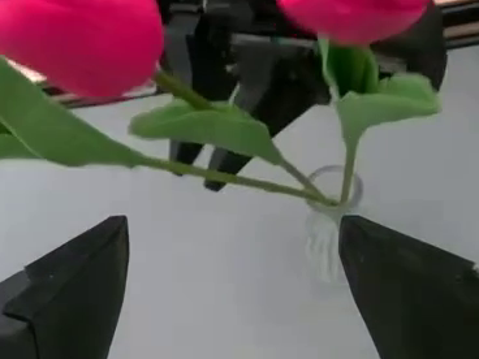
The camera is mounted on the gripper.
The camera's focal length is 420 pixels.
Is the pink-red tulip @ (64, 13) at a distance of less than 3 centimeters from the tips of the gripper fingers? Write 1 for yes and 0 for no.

0

